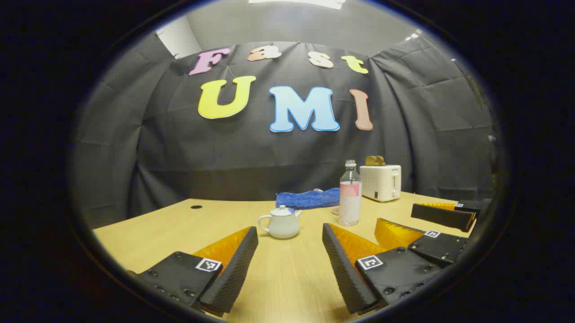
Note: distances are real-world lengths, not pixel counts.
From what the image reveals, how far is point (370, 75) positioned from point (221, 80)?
1.07 metres

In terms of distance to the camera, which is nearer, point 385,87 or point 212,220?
point 212,220

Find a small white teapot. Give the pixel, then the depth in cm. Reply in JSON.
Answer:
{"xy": [280, 222], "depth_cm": 30.5}

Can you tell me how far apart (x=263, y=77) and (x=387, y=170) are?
33.86 inches

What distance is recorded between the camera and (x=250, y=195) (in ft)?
2.22

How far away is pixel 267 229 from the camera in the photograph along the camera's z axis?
1.045 feet

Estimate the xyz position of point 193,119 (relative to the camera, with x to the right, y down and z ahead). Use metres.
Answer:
(-0.524, -0.292, 0.641)

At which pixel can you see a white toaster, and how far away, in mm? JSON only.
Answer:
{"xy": [381, 181], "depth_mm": 483}

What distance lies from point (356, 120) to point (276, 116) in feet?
1.50

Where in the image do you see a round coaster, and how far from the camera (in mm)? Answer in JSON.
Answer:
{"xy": [334, 210], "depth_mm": 484}

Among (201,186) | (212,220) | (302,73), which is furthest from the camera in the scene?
(302,73)

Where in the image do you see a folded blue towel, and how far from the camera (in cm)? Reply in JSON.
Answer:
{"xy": [307, 198], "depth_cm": 59.9}

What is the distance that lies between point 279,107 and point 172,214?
29.97 inches

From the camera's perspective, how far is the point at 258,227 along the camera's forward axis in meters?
0.37

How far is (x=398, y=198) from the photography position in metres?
0.49

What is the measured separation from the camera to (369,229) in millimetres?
292

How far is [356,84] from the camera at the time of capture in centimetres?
74.4

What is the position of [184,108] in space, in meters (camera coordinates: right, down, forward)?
(-0.622, -0.389, 0.636)

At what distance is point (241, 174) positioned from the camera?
0.67m

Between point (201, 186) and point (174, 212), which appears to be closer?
point (174, 212)

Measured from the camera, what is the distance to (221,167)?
2.170 ft
